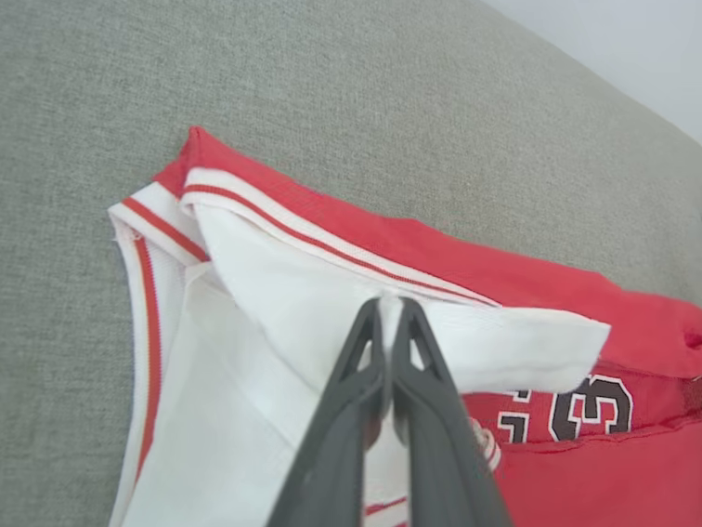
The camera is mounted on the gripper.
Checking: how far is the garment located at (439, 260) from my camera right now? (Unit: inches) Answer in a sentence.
The z-distance from the camera to the garment located at (439, 260) is 8.2 in.
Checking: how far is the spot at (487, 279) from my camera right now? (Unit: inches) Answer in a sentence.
The z-distance from the camera to the spot at (487, 279) is 8.6 in.
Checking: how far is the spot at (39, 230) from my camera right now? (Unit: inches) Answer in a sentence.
The z-distance from the camera to the spot at (39, 230) is 5.7 in.
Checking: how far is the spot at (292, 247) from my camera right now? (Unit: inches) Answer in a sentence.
The z-distance from the camera to the spot at (292, 247) is 6.4 in.
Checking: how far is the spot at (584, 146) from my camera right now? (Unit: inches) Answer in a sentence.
The z-distance from the camera to the spot at (584, 146) is 13.5 in.
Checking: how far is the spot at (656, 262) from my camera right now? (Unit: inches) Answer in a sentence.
The z-distance from the camera to the spot at (656, 262) is 13.2 in.
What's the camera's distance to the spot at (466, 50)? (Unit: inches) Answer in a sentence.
From the lens, the spot at (466, 50) is about 11.9 in away.
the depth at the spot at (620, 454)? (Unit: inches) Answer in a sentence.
In this image, the depth of the spot at (620, 454) is roughly 9.5 in.
